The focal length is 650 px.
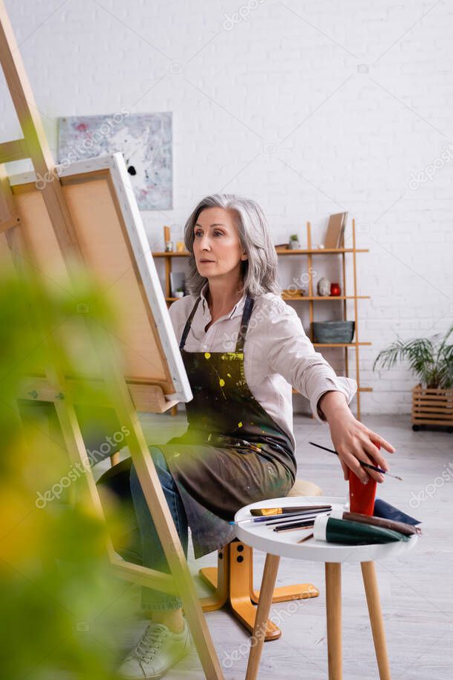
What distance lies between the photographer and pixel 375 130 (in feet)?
16.2

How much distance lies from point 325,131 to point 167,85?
1304 millimetres

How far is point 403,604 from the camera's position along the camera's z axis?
1.89 m

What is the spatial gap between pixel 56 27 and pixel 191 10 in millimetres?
1135

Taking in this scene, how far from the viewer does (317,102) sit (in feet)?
16.5

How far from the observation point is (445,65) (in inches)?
190

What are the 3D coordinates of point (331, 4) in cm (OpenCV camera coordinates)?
(79, -251, 494)

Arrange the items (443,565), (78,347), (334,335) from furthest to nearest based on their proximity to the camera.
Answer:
1. (334,335)
2. (443,565)
3. (78,347)

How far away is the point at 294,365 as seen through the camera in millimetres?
1557

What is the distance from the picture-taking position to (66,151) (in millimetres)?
5421

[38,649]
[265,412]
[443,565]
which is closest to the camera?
[38,649]

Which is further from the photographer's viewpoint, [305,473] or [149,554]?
[305,473]

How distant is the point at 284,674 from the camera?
60.8 inches

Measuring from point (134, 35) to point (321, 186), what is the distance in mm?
1923

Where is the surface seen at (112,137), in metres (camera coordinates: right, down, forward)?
(-0.92, -1.64, 5.32)

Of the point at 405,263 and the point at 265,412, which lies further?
the point at 405,263

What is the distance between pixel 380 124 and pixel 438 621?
400 cm

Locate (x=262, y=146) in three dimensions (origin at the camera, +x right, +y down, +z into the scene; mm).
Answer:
(279, -1502, 5096)

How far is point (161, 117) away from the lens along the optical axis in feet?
17.1

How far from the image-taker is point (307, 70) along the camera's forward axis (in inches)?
197

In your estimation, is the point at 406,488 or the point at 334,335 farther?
the point at 334,335

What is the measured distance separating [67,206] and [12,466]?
0.88 metres

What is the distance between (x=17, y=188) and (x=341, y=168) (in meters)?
4.23
